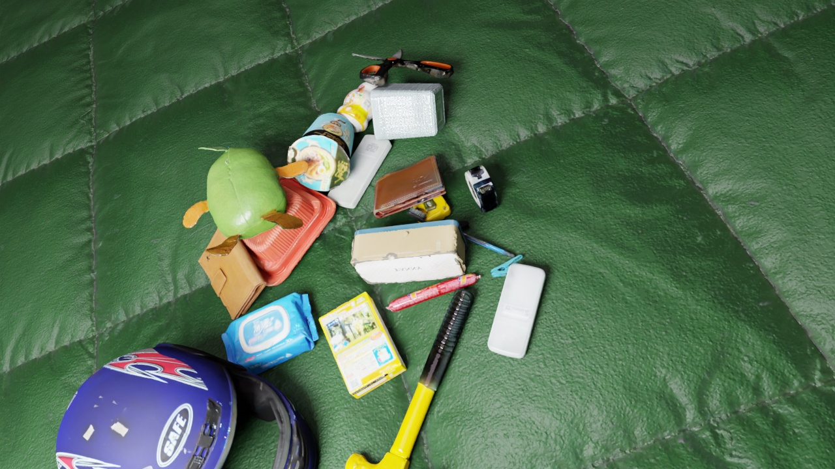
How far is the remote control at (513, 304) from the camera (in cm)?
85.9
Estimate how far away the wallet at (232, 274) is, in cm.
100.0
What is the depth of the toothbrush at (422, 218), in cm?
94.3
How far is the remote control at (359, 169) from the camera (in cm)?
107.6
